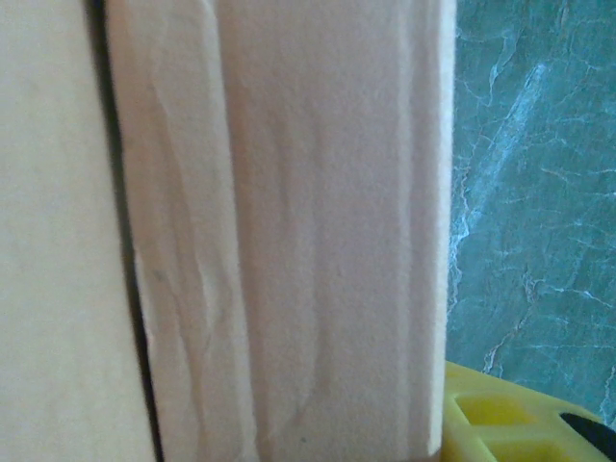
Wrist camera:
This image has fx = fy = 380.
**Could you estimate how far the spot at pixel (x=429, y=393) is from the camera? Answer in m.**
0.054

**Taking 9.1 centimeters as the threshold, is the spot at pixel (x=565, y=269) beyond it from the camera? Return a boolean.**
true

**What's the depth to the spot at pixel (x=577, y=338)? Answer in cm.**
16.4

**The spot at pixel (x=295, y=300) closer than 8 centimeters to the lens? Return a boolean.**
true

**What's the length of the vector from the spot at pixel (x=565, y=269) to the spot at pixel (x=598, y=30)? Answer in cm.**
9.2

